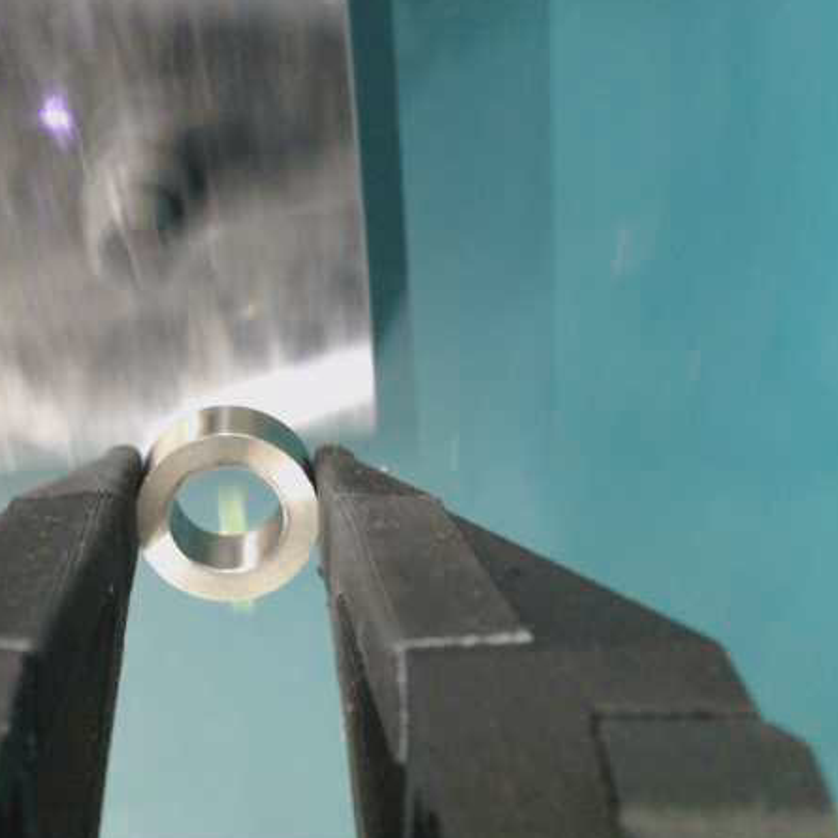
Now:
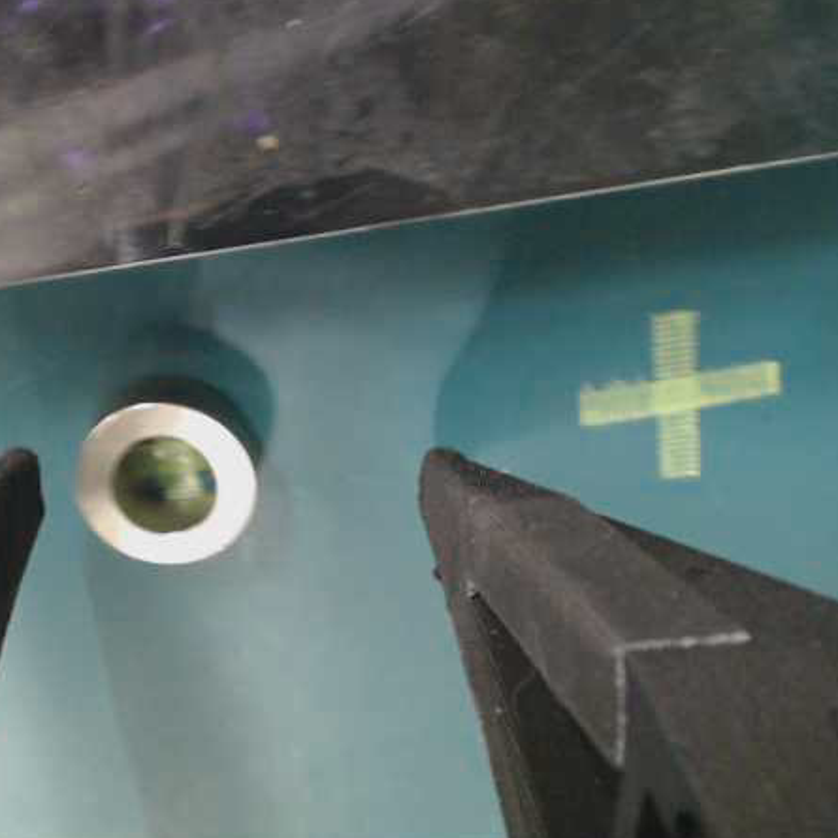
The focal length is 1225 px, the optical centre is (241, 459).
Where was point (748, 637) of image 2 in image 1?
on the gripper
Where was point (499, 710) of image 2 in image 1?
on the gripper
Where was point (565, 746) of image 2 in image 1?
on the gripper
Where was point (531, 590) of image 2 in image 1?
on the gripper
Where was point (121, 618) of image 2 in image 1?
out of view
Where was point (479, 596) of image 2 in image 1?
on the gripper
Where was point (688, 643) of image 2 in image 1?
on the gripper
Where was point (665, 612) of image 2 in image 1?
on the gripper
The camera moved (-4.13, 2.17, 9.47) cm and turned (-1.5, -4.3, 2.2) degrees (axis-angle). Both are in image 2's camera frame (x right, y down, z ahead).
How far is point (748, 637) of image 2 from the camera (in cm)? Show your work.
Match in image 1: it moves with the camera, so can't triangulate
Estimated depth ≈ 9.2 cm
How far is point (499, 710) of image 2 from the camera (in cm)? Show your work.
Match in image 1: it moves with the camera, so can't triangulate
Estimated depth ≈ 13.0 cm
